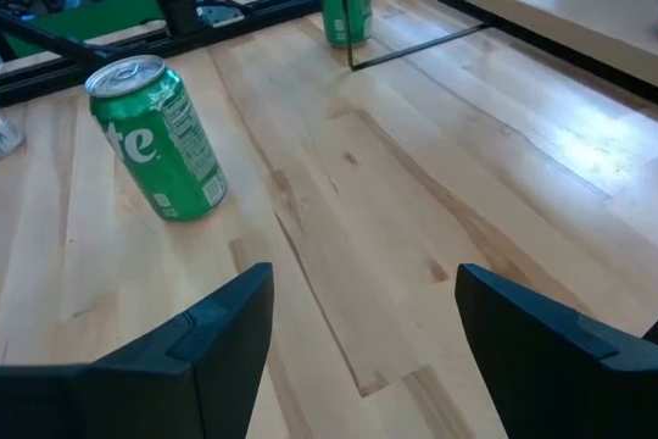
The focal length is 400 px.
Give the lateral move that would center the gripper on the green cans. Give it in centimetres. Roughly is fine.
13 centimetres left.
Find the depth of the green cans. Give it in centimetres. Roughly is fine.
About 27 centimetres.
